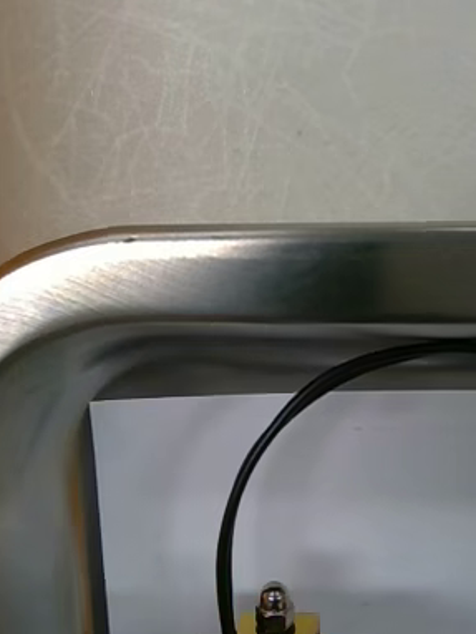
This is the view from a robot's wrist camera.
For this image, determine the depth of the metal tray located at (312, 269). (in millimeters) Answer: 81 mm, roughly.
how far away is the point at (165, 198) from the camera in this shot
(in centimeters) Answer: About 11.3 cm from the camera.
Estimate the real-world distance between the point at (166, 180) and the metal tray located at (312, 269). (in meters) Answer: About 0.042 m apart.
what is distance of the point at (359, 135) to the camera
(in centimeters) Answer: I'd say 10.9 cm.
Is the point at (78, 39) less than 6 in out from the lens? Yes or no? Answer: Yes
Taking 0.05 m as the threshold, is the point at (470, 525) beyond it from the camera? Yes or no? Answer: Yes
